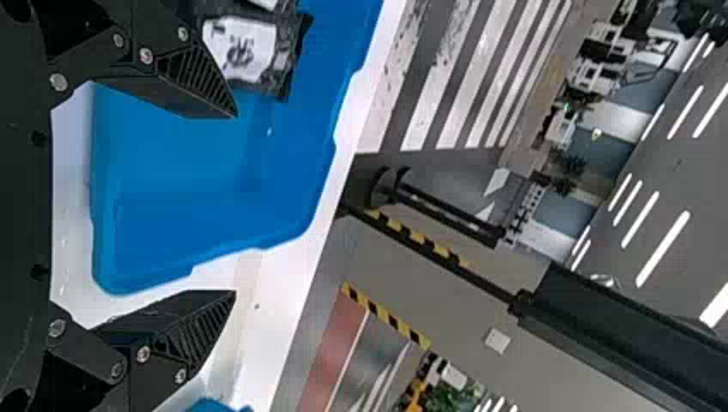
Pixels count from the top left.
Input: How much distance separates the camera from the spot at (x=483, y=224) (m)? Reply in plain English.
Output: The camera is 2.58 metres from the spot at (x=483, y=224).
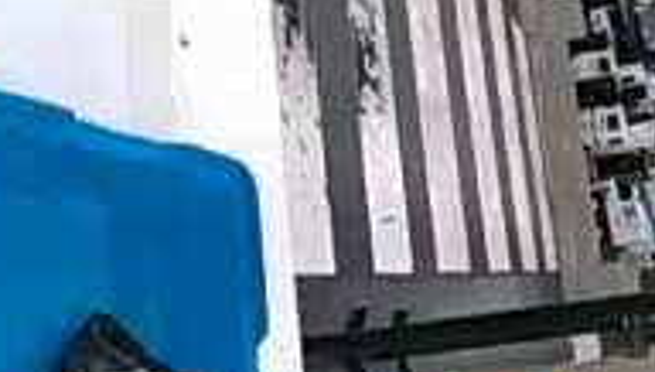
Input: How much distance separates the camera from the spot at (x=557, y=93) (m)? Reply in plain English.
Output: The camera is 7.28 metres from the spot at (x=557, y=93).
